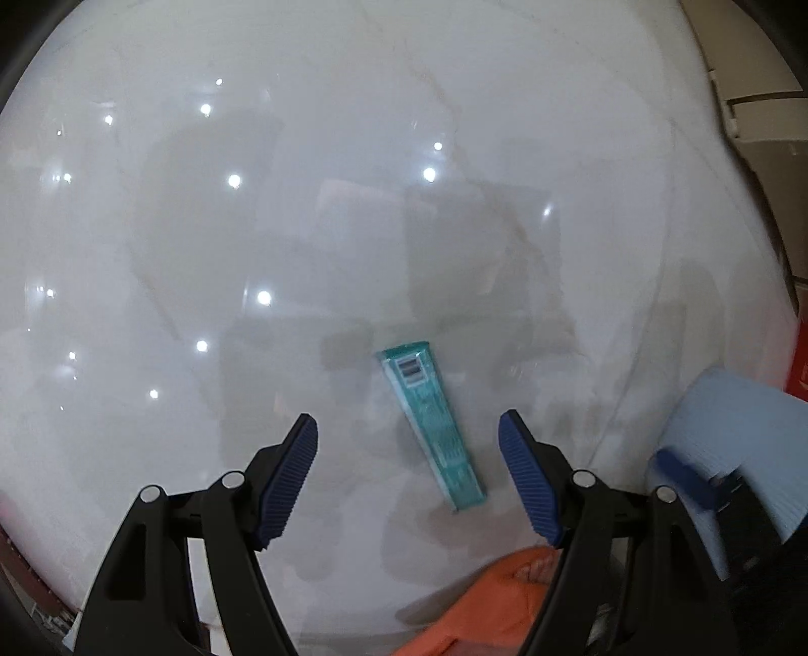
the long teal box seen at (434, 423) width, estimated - 1 inch
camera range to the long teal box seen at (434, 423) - 8 inches
